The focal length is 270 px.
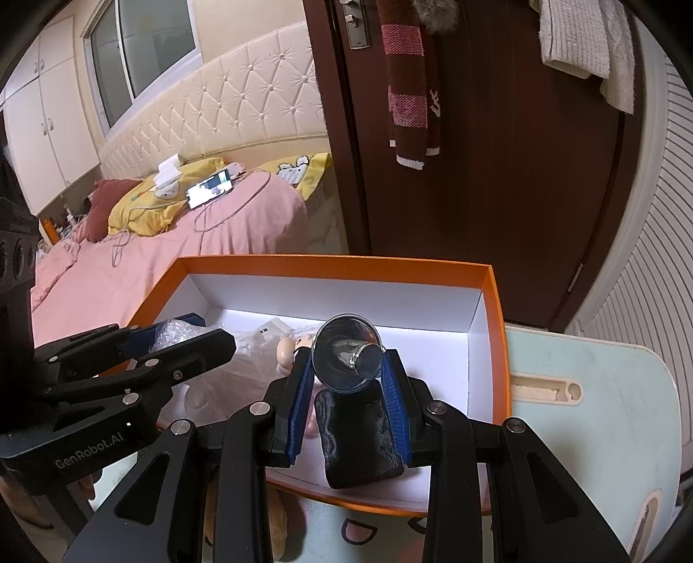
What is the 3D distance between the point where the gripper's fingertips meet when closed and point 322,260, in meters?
0.068

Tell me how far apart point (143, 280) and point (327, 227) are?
19.73 inches

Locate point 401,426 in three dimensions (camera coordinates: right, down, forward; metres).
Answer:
(0.018, 0.044, 0.076)

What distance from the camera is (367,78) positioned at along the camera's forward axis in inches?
18.36

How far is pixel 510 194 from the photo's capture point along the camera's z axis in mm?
521

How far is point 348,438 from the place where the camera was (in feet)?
0.389

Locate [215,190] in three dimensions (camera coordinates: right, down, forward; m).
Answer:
(-0.379, -0.289, 0.684)

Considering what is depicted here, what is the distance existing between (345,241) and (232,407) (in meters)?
0.736

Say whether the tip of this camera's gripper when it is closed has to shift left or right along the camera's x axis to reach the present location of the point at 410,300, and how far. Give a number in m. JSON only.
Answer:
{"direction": "right", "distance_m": 0.042}

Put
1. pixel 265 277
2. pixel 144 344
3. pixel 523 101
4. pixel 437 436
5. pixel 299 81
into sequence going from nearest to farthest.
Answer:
1. pixel 437 436
2. pixel 144 344
3. pixel 265 277
4. pixel 523 101
5. pixel 299 81

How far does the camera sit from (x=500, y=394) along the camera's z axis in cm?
9.4

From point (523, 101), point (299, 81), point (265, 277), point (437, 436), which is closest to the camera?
point (437, 436)

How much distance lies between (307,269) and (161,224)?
696 mm

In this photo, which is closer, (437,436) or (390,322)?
(437,436)

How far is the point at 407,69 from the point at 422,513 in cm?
56.5

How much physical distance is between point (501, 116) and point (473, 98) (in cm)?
7.2

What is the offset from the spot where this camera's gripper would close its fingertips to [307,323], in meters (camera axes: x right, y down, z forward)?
(-0.031, -0.009, 0.084)

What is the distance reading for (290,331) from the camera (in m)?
0.205

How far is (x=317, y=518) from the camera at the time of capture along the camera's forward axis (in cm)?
11.1

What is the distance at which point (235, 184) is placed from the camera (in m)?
0.681

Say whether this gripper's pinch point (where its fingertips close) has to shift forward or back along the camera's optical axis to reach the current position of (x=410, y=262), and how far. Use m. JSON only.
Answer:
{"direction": "forward", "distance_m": 0.021}

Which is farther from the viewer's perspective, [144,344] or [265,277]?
[265,277]

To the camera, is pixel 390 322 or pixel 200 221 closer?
pixel 390 322

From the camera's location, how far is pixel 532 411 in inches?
5.22

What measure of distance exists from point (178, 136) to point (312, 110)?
611 millimetres

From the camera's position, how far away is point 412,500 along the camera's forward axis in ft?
0.370

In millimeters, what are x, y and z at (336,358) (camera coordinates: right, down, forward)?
(-4, 32, 120)
